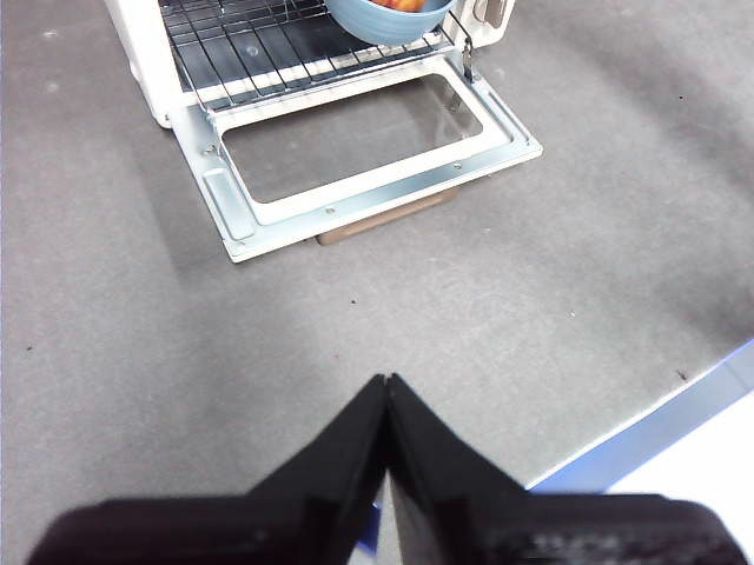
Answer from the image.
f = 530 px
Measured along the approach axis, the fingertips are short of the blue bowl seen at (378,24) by 0.382 meters.
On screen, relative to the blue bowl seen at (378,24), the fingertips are lower.
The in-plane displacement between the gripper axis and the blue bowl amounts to 0.007 meters left and 0.116 meters up.
